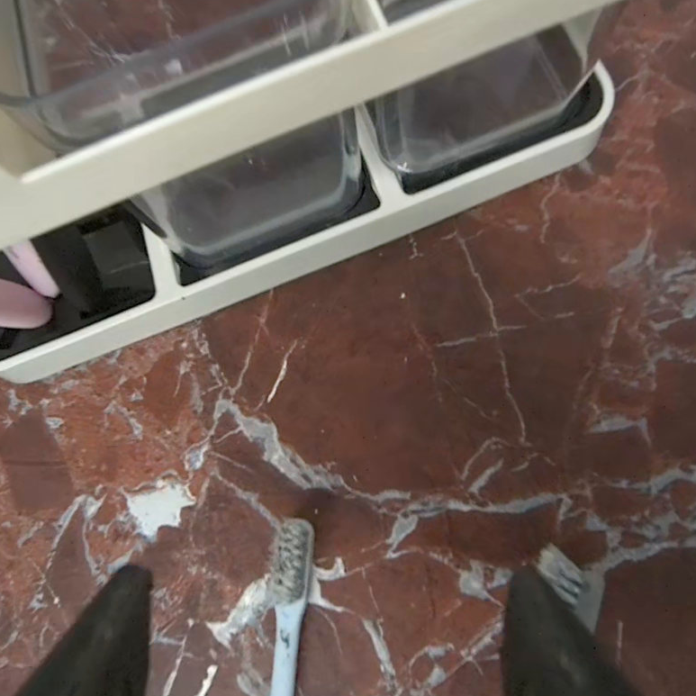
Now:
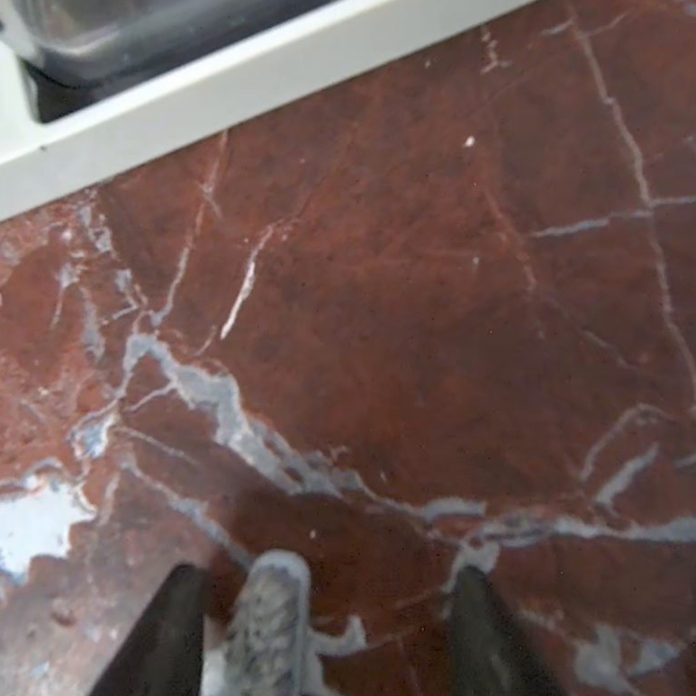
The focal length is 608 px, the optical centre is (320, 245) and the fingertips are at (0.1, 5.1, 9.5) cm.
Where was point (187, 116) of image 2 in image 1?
[255, 282]
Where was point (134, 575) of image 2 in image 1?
[216, 536]
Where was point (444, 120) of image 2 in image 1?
[389, 284]
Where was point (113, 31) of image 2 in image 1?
[220, 240]
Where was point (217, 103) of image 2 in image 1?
[270, 275]
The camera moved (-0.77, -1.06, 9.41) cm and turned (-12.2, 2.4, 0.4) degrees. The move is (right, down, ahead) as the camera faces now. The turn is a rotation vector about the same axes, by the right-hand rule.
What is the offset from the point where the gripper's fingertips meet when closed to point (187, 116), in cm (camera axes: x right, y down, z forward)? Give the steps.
Match in image 1: (255, 282)
Lens distortion: small
Without the rotation = (255, 282) rotated by (12.2, -2.4, -0.4) degrees = (228, 152)
Shift in x = 228 - 187 = 41 px
Pixels from centre = 228 - 320 = -92 px
Depth = (focal length * move right - pixels from centre * move ahead) / shift = (608 * (-0.77) - (-92) * 9.41) / 41 = (-468.16 - (-865.72)) / 41 = 397.56 / 41 = 9.7 cm
Right of the camera ≈ -2.1 cm
Down from the camera ≈ -1.9 cm
Offset = (right, down, depth) - fingertips = (-2.1, -1.9, 9.7) - (0.1, 5.1, 9.5) = (-2.2, -7.0, 0.2) cm
Would the fingertips close on that exact spot? no
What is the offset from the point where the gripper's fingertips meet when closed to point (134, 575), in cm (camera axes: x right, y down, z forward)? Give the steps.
Match in image 1: (216, 536)
Lens distortion: small
Without the rotation = (216, 536) rotated by (12.2, -2.4, -0.4) degrees = (200, 392)
Shift in y = 392 - 575 = -183 px
Pixels from centre = 392 - 245 = 147 px
Depth = (focal length * move down - pixels from centre * move ahead) / shift = (608 * (-1.06) - 147 * 9.41) / (-183) = (-644.48 - 1383.27) / (-183) = -2027.75 / (-183) = 11.1 cm
Right of the camera ≈ -3.4 cm
Down from the camera ≈ 5.7 cm
Offset = (right, down, depth) - fingertips = (-3.4, 5.7, 11.1) - (0.1, 5.1, 9.5) = (-3.5, 0.6, 1.6) cm
Would the fingertips close on that exact spot? maybe
